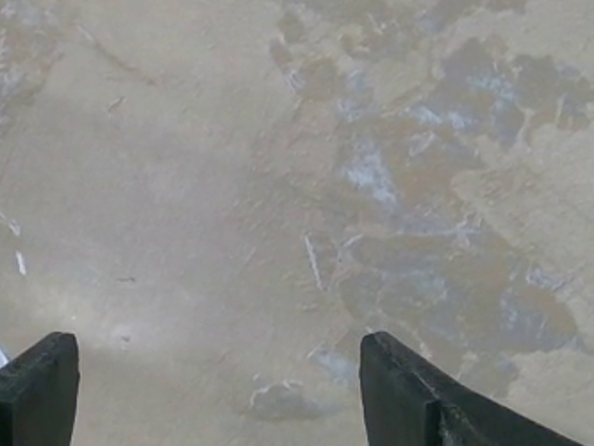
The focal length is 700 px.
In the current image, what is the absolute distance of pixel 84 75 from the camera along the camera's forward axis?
0.286m

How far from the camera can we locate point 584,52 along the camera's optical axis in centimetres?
27.7

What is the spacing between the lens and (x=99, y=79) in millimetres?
285

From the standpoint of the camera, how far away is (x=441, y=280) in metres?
0.256

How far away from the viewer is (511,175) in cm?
26.5

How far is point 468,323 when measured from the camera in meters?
0.252

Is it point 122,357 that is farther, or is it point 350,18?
point 350,18

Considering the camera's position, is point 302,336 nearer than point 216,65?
Yes

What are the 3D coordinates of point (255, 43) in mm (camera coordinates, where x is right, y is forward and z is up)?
(-17, 285, 71)

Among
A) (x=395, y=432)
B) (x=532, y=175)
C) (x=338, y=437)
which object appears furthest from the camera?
(x=532, y=175)

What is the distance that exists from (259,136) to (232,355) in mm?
85

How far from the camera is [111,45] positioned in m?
0.289

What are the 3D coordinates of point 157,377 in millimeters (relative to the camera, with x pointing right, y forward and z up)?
(-51, 251, -57)

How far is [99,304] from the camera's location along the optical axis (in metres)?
0.260

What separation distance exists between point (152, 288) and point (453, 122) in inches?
5.08

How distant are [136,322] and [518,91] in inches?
6.55

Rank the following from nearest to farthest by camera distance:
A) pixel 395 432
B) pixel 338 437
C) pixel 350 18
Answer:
1. pixel 395 432
2. pixel 338 437
3. pixel 350 18

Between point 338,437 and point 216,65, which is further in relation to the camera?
point 216,65

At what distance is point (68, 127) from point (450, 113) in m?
0.150

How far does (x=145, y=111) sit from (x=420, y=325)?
0.442ft

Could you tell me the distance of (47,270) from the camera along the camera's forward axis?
264 mm

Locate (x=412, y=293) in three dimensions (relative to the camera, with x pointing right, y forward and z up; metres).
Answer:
(0.041, 0.255, -0.026)

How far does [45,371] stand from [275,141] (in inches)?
6.68
